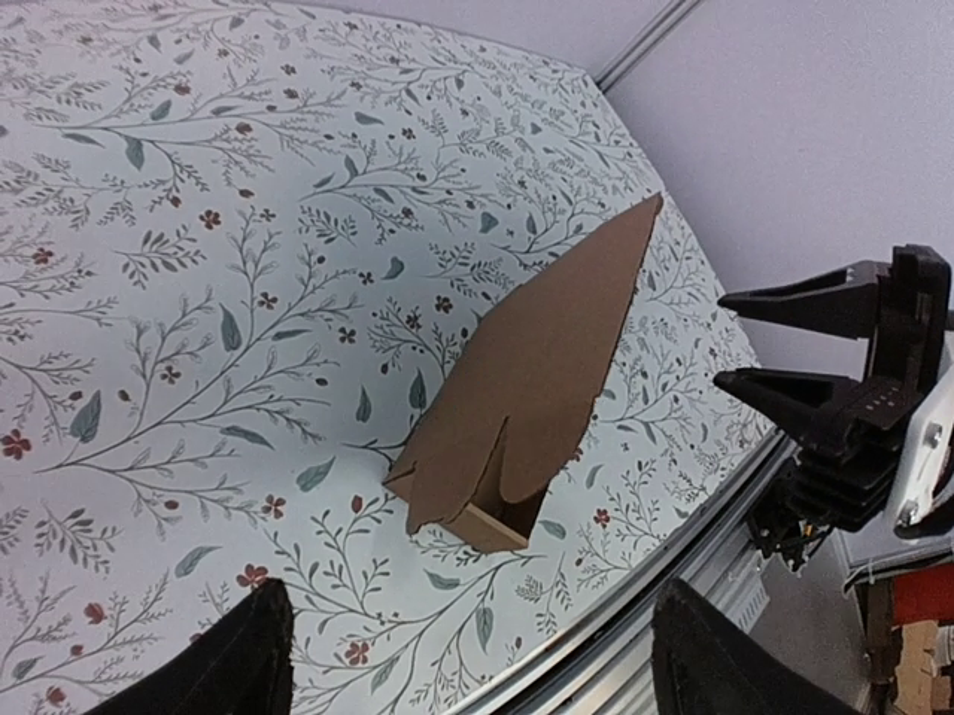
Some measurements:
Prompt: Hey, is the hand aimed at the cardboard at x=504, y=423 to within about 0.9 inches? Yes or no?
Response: No.

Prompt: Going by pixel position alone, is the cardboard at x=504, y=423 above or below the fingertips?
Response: Above.

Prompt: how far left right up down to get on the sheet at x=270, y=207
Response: Left 6.2 inches and up 1.4 inches.

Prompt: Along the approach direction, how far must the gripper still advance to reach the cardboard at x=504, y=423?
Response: 5.2 inches.

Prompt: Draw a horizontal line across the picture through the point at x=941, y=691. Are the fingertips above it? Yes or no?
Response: Yes.

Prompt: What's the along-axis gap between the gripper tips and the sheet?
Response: 12.4 inches.

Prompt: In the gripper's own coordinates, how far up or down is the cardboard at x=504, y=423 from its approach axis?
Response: Down 1.6 inches.

